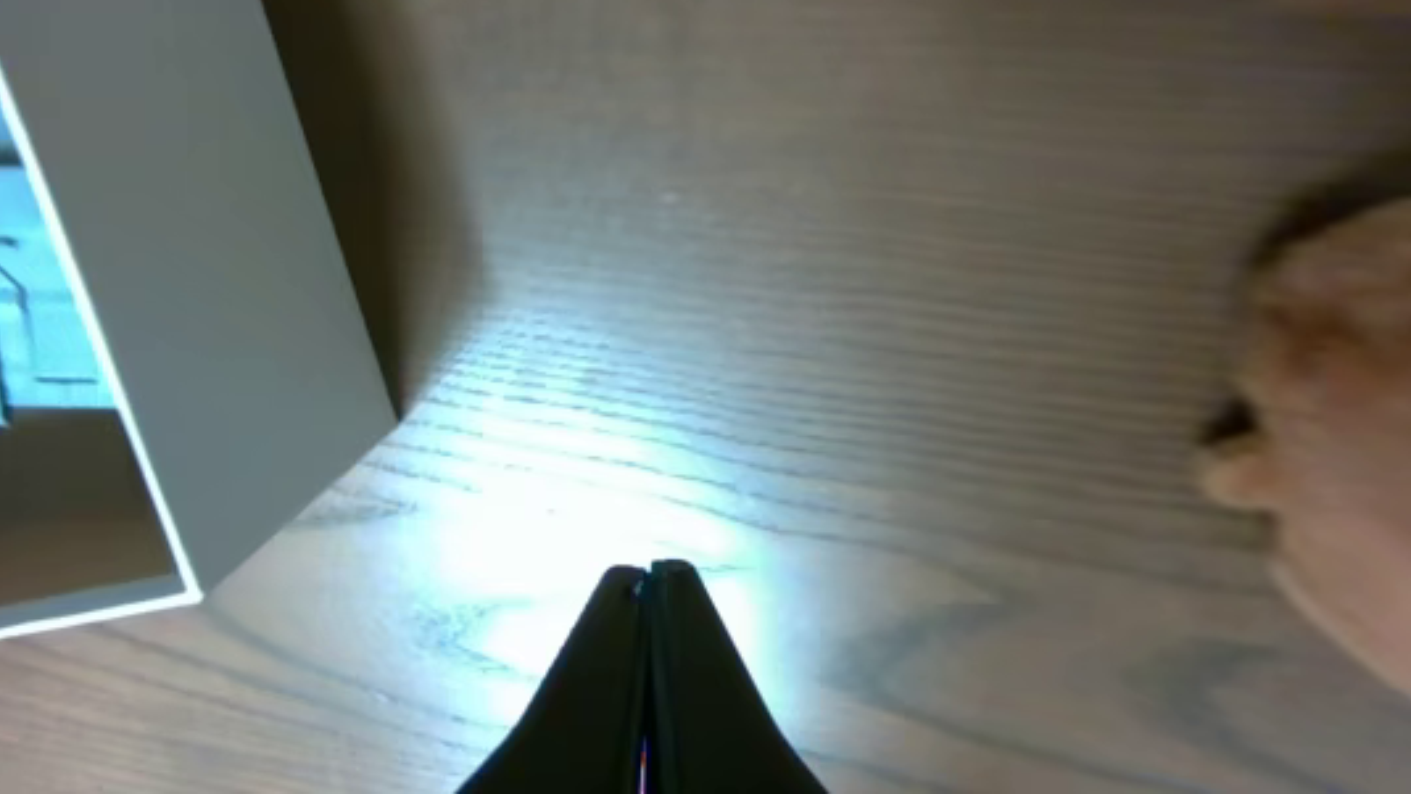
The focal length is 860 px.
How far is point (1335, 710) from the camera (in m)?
0.256
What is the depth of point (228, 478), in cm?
19.8
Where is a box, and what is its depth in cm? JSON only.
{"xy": [180, 481], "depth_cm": 18.4}
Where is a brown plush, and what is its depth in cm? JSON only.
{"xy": [1364, 462], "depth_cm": 18.2}
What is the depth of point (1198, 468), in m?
0.246
